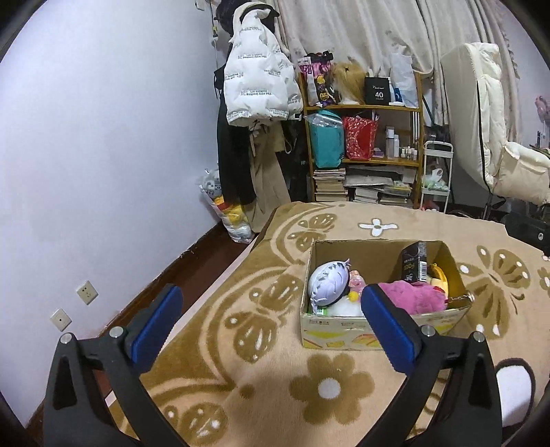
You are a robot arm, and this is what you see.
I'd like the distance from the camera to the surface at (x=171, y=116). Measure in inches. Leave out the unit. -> 37.7
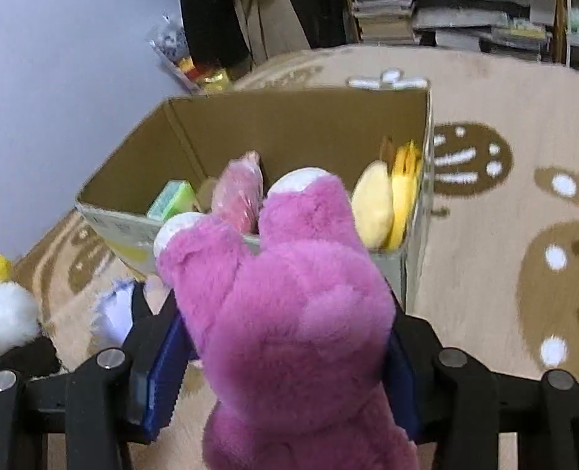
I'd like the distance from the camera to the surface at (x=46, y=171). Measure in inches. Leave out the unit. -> 40.4
